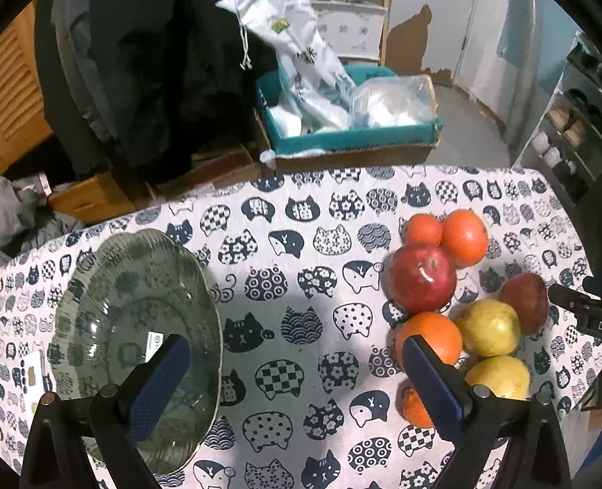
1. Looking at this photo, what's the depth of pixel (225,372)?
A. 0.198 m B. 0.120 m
A. 0.198 m
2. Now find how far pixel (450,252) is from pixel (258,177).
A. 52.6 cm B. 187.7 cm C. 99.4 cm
A. 52.6 cm
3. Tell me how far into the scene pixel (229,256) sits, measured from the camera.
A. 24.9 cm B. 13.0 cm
A. 24.9 cm
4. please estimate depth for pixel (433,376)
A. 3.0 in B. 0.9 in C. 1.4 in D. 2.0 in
A. 3.0 in
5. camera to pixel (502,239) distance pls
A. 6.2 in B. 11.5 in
B. 11.5 in
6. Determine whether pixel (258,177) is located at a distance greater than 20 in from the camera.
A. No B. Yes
B. Yes
